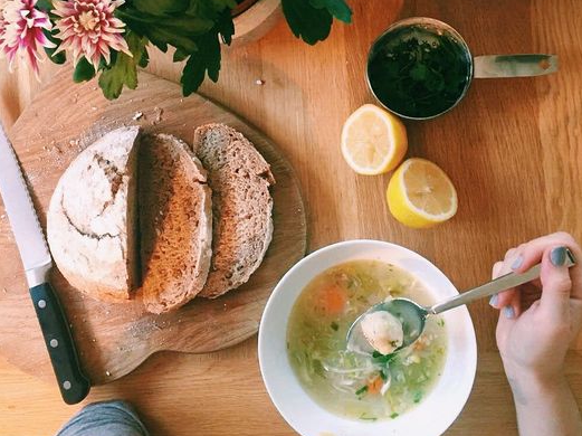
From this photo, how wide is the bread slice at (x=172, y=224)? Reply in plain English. Somewhere near 6.5 cm.
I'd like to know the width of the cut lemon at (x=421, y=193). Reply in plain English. I'd say 6.4 cm.
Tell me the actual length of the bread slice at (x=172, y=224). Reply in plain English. close to 16.0 cm
